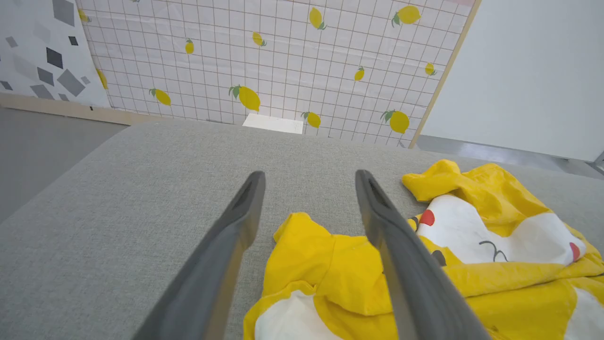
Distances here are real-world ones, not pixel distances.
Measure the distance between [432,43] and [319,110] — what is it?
0.43 metres

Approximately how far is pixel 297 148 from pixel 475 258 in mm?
269

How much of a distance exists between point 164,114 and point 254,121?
387 millimetres

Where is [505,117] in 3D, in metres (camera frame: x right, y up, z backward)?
(0.954, 0.206, -1.049)

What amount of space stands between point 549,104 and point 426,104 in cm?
69.1

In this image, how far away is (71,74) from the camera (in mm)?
850

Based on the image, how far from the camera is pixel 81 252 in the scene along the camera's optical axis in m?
0.20

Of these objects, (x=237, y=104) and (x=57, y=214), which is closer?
(x=57, y=214)

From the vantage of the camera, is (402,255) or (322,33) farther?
(322,33)

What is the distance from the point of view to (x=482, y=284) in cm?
18.8

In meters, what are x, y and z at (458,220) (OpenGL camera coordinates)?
(0.172, -0.064, -0.249)

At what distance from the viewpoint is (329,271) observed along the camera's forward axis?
18.5 centimetres

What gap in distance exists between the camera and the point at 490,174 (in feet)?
1.14

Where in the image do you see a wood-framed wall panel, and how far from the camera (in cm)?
(282, 56), 78.2 cm

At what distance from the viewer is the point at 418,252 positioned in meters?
0.07

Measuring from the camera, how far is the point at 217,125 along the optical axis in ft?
1.40

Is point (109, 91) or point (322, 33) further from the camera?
point (109, 91)

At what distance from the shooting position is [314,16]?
2.321 feet
